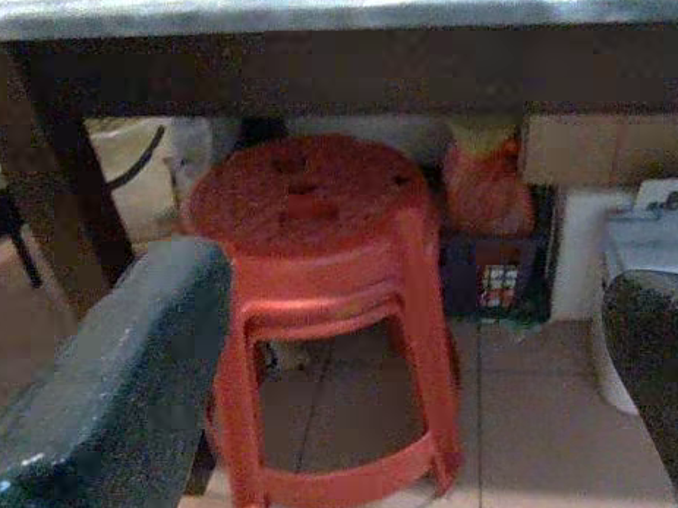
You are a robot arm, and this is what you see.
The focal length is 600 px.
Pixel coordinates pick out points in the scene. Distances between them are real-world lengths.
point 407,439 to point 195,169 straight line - 596 mm
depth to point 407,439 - 967 mm
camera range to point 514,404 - 995 mm
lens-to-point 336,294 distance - 630 mm
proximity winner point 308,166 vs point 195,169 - point 308,166
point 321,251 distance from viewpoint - 622 mm
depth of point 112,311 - 75 mm
